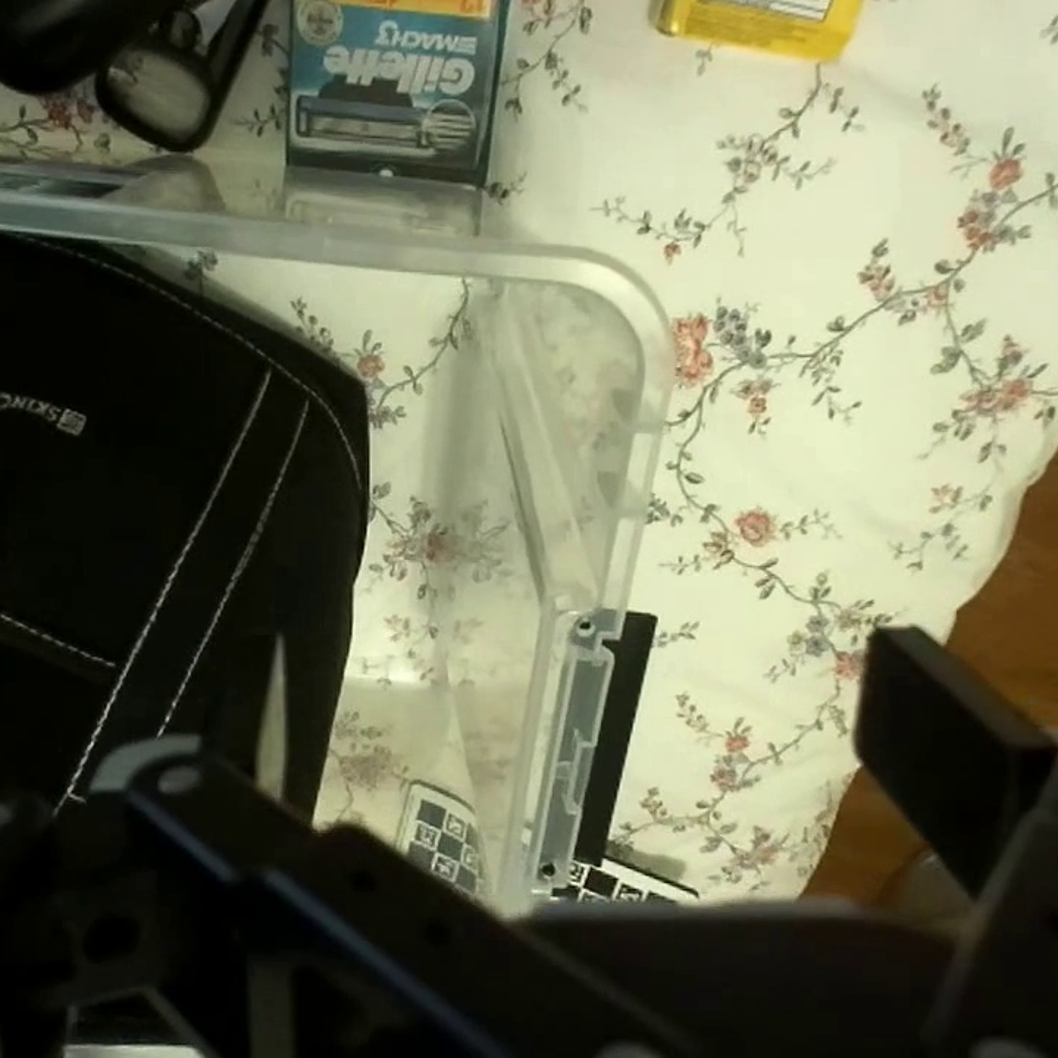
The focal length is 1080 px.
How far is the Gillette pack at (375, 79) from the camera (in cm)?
48.7
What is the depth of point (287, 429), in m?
0.521
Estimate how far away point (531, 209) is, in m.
0.545
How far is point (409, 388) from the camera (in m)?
0.605
